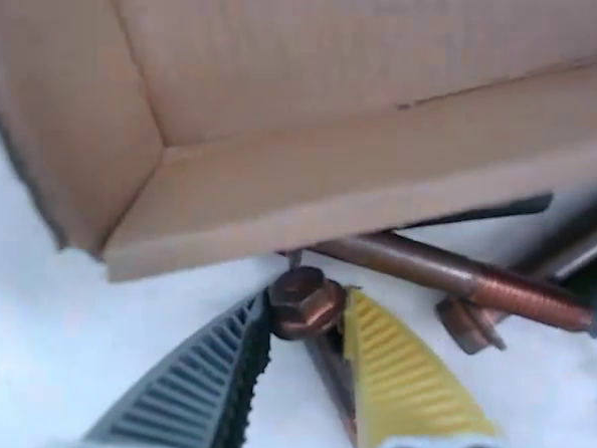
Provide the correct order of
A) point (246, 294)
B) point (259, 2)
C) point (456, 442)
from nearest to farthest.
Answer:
point (456, 442) < point (259, 2) < point (246, 294)

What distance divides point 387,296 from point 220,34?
0.083m

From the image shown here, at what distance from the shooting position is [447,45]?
0.345 feet

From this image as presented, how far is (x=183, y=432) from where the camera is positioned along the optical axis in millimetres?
81

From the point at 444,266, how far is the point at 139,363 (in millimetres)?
99

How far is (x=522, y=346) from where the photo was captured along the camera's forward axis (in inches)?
5.34

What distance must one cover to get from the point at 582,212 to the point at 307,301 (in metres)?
0.076

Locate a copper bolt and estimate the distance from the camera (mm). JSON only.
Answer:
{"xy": [306, 300], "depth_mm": 117}

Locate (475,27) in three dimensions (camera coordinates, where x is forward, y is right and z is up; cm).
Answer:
(10.3, 4.0, 4.4)

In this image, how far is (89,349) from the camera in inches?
5.68

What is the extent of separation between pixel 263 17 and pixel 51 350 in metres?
0.120

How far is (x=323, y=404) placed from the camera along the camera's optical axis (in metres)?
0.149

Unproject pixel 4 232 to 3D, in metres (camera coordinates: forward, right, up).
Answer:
(0.127, -0.082, -0.002)

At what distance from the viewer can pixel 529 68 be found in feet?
0.349

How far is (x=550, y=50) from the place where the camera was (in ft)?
0.342

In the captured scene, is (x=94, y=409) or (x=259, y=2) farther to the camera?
(x=94, y=409)

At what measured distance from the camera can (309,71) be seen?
10.9 centimetres

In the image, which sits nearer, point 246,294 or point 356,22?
point 356,22
